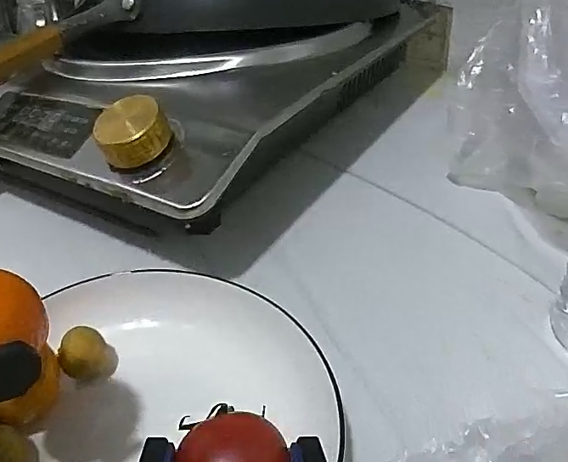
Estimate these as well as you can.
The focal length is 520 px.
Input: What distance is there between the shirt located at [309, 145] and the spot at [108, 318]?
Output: I can't find the shirt in this picture.
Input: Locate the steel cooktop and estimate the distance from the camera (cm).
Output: [239, 133], 27.6 cm
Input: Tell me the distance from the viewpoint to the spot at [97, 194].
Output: 34.5 cm.
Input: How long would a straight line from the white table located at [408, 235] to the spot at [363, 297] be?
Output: 6.6 cm.
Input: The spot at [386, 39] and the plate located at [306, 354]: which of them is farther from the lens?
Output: The spot at [386, 39].
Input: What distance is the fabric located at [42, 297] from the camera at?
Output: I don't see any fabric in this image.
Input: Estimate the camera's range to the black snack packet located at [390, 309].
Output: I can't answer that: there isn't a black snack packet in the photo.
